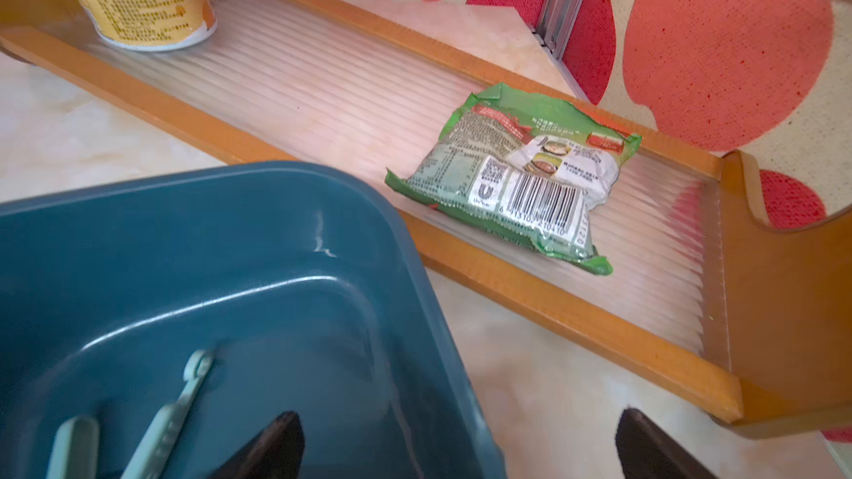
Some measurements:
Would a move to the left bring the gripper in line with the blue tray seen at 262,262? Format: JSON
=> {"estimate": true}
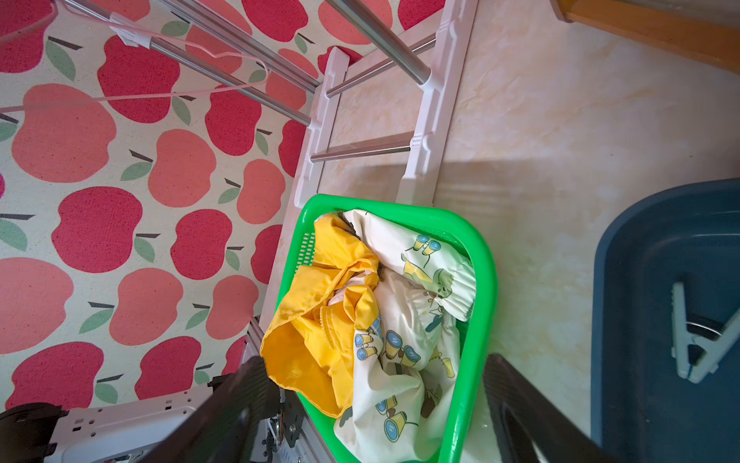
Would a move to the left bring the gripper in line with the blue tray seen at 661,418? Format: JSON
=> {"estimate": false}
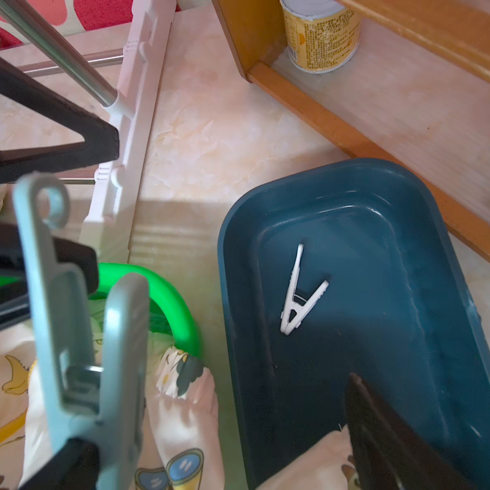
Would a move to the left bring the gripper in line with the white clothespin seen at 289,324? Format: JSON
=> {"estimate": false}
